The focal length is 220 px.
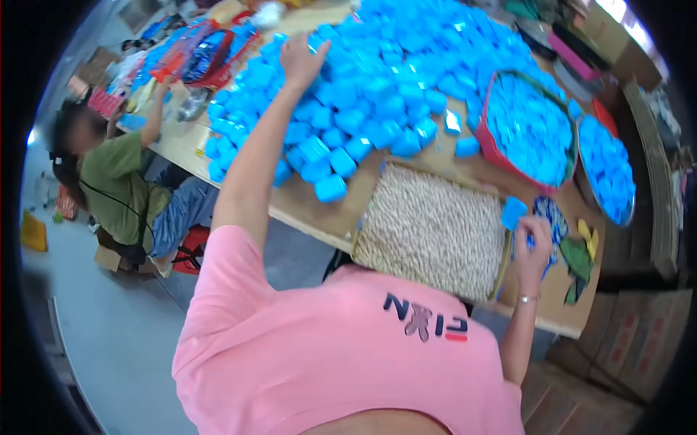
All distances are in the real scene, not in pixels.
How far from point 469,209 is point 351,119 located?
31.1cm

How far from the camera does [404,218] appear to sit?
419 mm

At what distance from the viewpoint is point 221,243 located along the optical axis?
0.216 meters

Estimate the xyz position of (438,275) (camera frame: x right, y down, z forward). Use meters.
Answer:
(0.144, 0.105, 0.397)

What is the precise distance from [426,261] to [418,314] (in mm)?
154

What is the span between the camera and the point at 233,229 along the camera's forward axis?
23.6cm

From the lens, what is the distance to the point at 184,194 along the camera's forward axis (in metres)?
0.754

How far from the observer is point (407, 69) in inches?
19.86

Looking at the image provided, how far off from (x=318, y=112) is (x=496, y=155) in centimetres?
38.7

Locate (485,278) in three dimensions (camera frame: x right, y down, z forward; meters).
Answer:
(0.251, 0.120, 0.396)

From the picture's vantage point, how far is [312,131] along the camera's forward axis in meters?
0.467

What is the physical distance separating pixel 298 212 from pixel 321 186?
3.62 inches

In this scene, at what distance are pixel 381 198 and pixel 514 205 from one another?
26.8cm

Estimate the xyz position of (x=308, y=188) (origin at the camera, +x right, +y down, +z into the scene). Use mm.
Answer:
(-123, -71, 495)

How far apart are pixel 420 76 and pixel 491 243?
1.478 ft

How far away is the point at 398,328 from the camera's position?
0.760 feet

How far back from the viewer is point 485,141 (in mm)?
419

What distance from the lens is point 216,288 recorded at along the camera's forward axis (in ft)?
0.598
